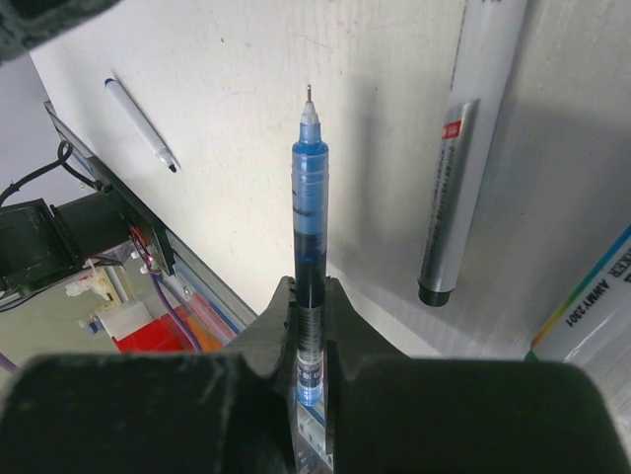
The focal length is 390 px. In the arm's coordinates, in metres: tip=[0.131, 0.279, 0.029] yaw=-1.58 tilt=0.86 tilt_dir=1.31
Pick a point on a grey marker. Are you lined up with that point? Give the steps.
Grey marker: at (462, 148)
Spot straight below the gripper: (337, 270)
Offset right in the image ≈ 0.044 m
Offset up in the image ≈ 0.073 m
Image right, in the arm's axes = (cos(yaw), sin(yaw)) = (cos(-1.58), sin(-1.58)) = (-0.009, -1.000)
Image up, in the arm's axes = (-sin(yaw), cos(yaw)) = (1.000, -0.009)
Move = offset right × image right + offset up × image up = 0.044 × (-0.009, -1.000) + 0.073 × (1.000, -0.009) = (0.073, -0.045) m
Goal = tip + move = (0.131, 0.279) + (0.073, -0.045) = (0.204, 0.234) m
Length of the move = √(0.073² + (-0.045)²) = 0.086 m
Lined up (within 0.02 m)? 0.086 ≥ 0.02, so no
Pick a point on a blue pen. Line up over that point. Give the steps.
Blue pen: at (308, 207)
Spot straight below the gripper: (337, 270)
Offset right in the image ≈ 0.015 m, ignoring height (the point only appears left of the landing spot because of the viewpoint)
Offset up in the image ≈ 0.050 m
Image right, in the arm's axes = (cos(yaw), sin(yaw)) = (cos(-1.58), sin(-1.58)) = (-0.009, -1.000)
Image up, in the arm's axes = (-sin(yaw), cos(yaw)) = (1.000, -0.009)
Move = offset right × image right + offset up × image up = 0.015 × (-0.009, -1.000) + 0.050 × (1.000, -0.009) = (0.050, -0.015) m
Goal = tip + move = (0.131, 0.279) + (0.050, -0.015) = (0.181, 0.264) m
Length of the move = √(0.050² + (-0.015)²) = 0.052 m
Lined up before the move (within 0.02 m)? 0.052 ≥ 0.02, so no
